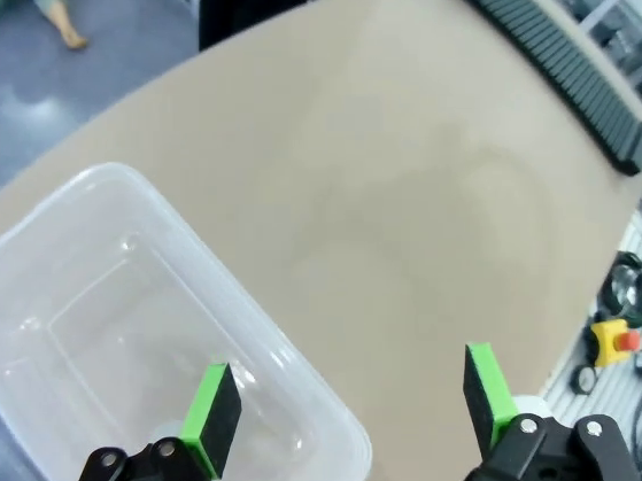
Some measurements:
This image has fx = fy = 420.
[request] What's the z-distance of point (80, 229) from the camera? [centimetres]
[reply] about 38.1 cm
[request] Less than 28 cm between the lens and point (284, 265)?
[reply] no
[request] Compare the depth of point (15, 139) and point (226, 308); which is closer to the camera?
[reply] point (226, 308)
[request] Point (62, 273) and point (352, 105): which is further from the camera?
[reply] point (352, 105)
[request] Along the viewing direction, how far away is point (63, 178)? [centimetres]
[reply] about 39.2 cm
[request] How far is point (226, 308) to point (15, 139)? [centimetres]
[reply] about 142.4 cm
